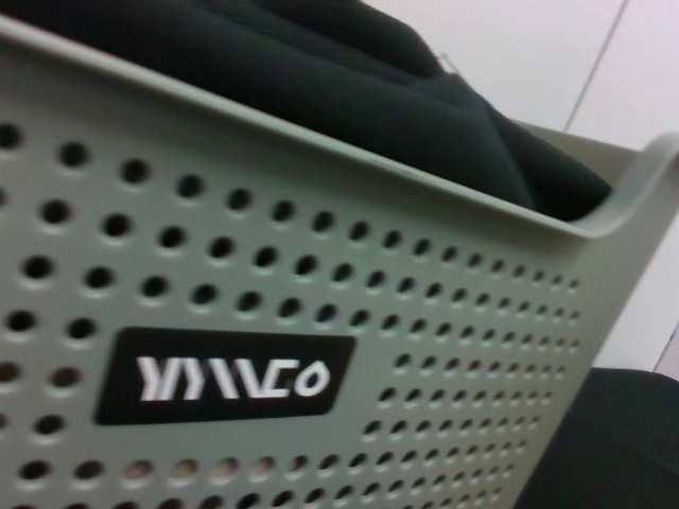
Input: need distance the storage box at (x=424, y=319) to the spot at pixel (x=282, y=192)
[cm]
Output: 6.4 centimeters
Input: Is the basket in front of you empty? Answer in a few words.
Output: No, it isn't.
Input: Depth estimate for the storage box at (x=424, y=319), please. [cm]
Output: 17.8 centimeters
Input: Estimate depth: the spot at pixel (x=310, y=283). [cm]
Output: 15.0 centimeters
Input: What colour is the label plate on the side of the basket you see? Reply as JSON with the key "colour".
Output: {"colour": "black"}
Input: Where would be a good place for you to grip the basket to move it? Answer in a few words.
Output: By its top rim
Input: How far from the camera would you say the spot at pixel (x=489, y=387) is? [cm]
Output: 20.9 centimeters
